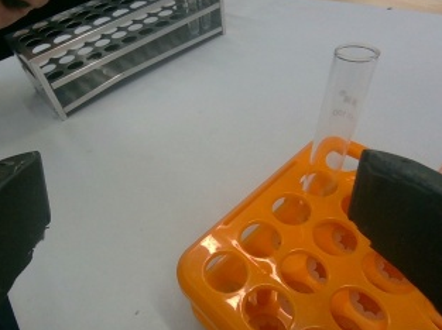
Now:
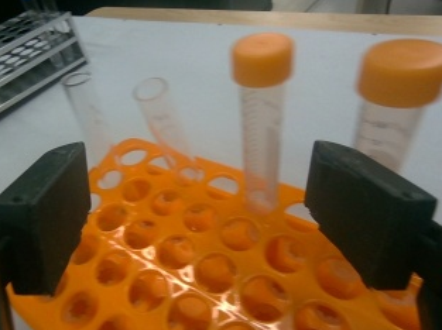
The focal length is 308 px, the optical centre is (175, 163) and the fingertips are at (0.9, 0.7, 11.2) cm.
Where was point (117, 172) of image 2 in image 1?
[322, 176]
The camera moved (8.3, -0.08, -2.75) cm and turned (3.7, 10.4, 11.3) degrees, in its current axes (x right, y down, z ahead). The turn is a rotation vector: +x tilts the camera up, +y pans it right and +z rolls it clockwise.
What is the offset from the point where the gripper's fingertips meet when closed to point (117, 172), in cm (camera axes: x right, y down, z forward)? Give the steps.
Same point in image 1: (322, 176)
Lens distortion: small
With the camera's turn undone = (322, 176) rotated by (-3.7, -10.4, -11.3) degrees = (260, 172)
Shift in x = 260 - 117 = 143 px
Pixels from centre = 260 - 175 = 85 px
Depth = (focal length * move right - pixels from centre * move ahead) / shift = (308 * 8.3 - 85 * (-2.75)) / 143 = (2556.4 - (-233.75)) / 143 = 2790.15 / 143 = 19.5 cm
Right of the camera = (x - centre x) * depth / focal length = (117 - 175) * 19.5 / 308 = -3.7 cm
Down from the camera = (y - centre y) * depth / focal length = (172 - 163) * 19.5 / 308 = 0.6 cm
From the fingertips = (right, down, depth) - fingertips = (-3.7, 0.6, 19.5) - (0.9, 0.7, 11.2) = (-4.6, -0.1, 8.3) cm
Between the fingers? no
